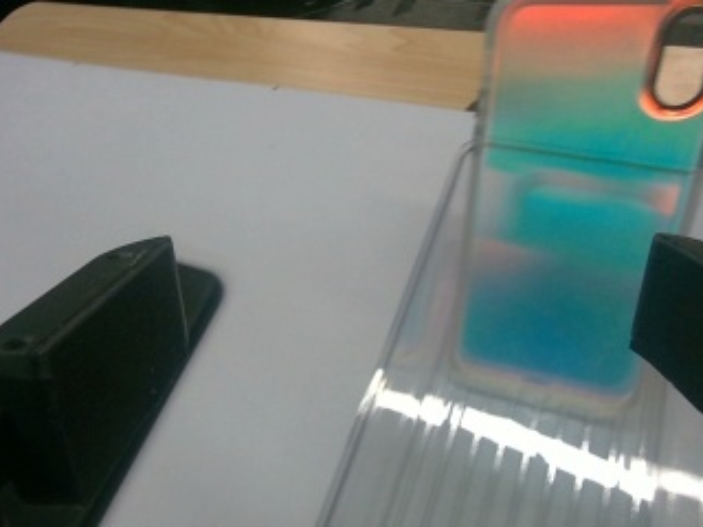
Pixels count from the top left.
**Estimate, in the real 3D scene, the distance from the iridescent phone case at column 578, row 209 to point column 139, row 453. Report lengths in centimeters. Number only.**
21.7

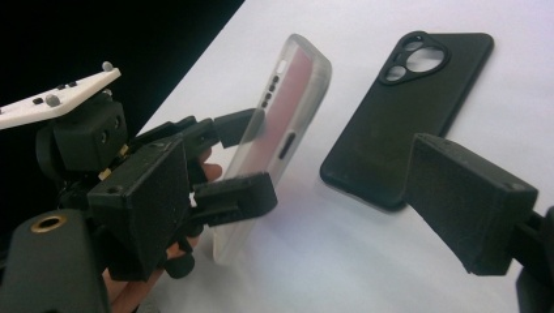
**Estimate, in the real 3D scene, the distance from point column 188, row 85 to the black case at column 405, row 111. Report lengths in centimeters. Number only.**
39.3

